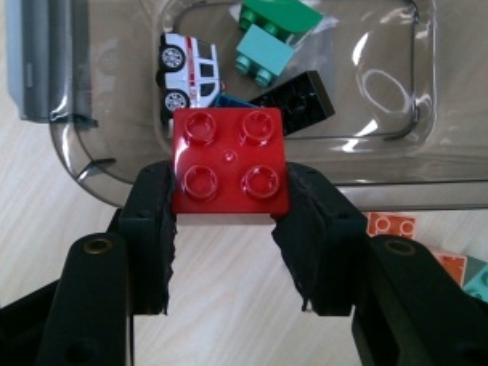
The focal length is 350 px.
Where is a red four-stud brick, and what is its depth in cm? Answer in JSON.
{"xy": [228, 164], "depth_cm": 10.1}
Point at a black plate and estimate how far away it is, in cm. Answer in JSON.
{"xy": [294, 101], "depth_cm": 22.4}
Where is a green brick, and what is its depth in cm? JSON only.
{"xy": [278, 8], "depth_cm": 21.4}
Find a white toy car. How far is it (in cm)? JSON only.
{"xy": [188, 68], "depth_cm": 21.3}
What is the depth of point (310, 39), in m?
0.25
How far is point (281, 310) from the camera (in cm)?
25.7
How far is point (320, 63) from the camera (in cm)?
24.7
